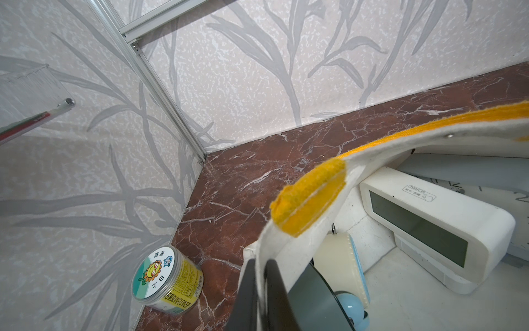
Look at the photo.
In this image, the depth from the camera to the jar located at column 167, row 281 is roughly 11.2 inches.
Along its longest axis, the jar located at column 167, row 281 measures 4.4 inches.
